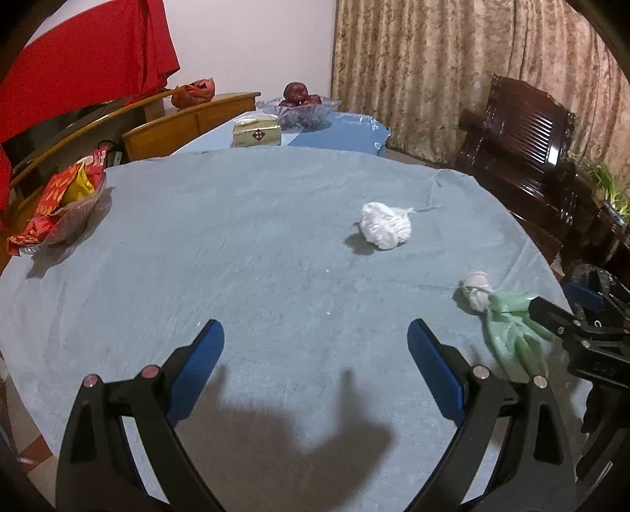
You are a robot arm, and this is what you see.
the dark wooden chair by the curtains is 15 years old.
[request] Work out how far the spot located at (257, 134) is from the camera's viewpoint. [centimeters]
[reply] 50.8 cm.
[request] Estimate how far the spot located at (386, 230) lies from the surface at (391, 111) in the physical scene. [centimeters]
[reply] 216.3 cm.
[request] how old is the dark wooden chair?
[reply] the dark wooden chair is 15 years old.
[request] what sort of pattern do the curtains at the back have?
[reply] a floral, leafy pattern
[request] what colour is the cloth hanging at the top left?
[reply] bright red
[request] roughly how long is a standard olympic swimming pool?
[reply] an olympic swimming pool is 50 metres long.
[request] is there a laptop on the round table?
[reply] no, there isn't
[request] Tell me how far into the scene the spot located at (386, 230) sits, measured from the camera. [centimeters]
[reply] 25.9 cm.
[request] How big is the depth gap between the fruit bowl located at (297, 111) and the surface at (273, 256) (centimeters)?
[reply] 31.6 cm.
